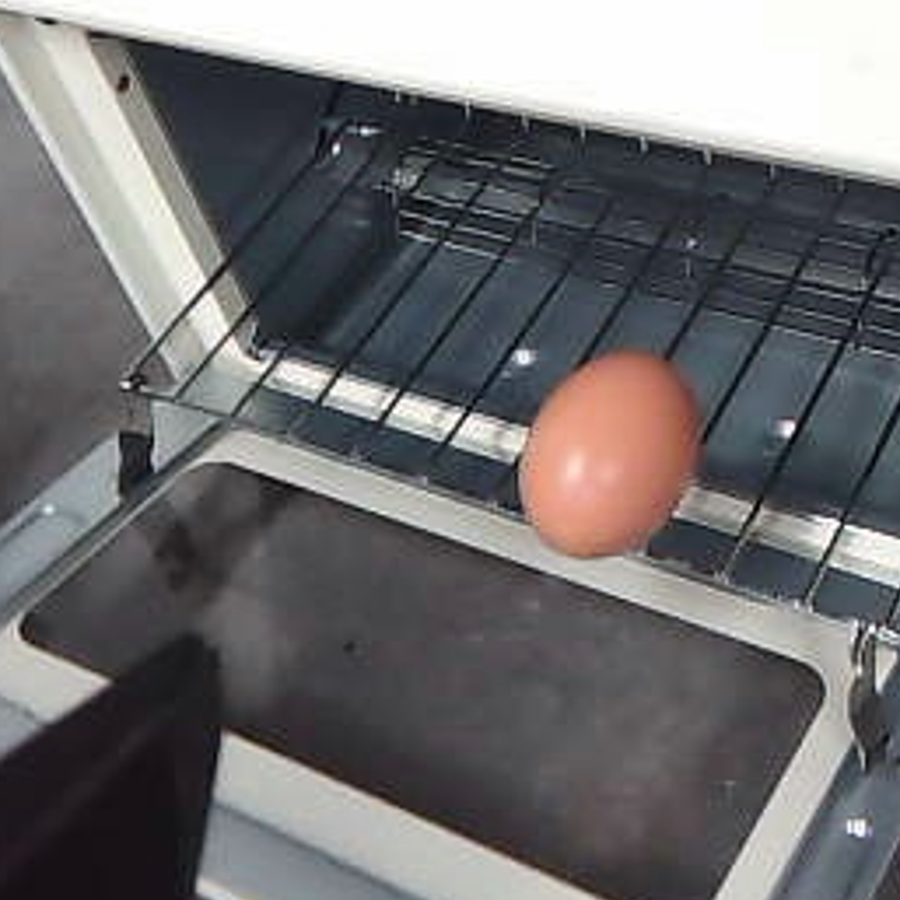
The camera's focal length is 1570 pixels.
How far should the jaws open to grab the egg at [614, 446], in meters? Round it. Approx. 0.04 m.
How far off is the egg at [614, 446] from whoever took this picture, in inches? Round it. Approx. 16 in.
